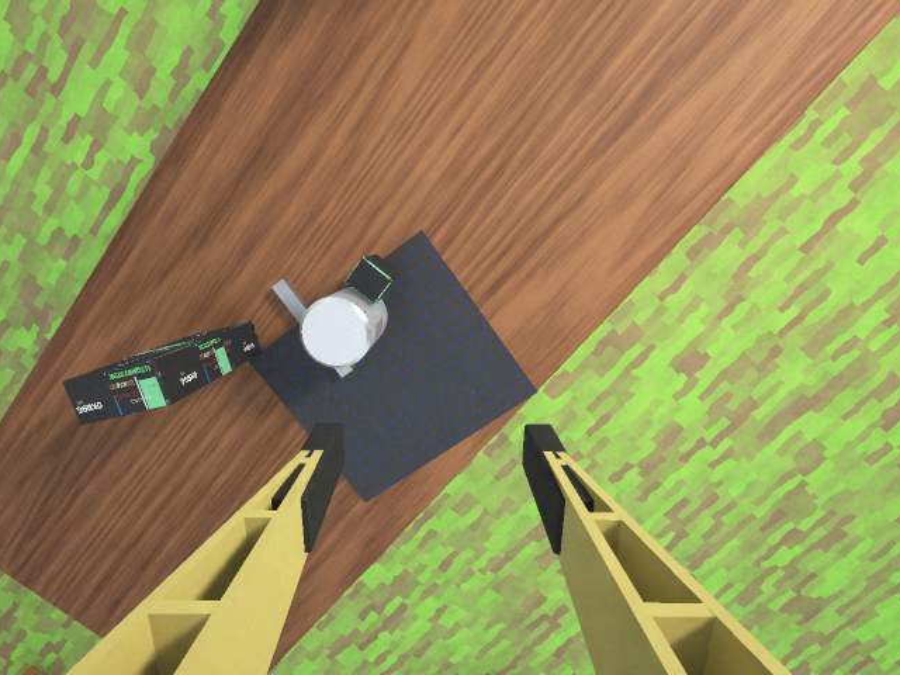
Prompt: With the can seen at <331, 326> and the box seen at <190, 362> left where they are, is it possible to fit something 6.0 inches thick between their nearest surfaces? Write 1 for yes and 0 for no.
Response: 0

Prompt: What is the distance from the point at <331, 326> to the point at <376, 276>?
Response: Roughly 2.8 inches

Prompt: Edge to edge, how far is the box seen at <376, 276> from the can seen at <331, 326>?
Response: Roughly 0.2 inches

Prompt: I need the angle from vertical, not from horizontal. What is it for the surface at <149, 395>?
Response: Roughly 90°

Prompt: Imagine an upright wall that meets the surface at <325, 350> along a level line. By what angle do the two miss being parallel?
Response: Roughly 90°

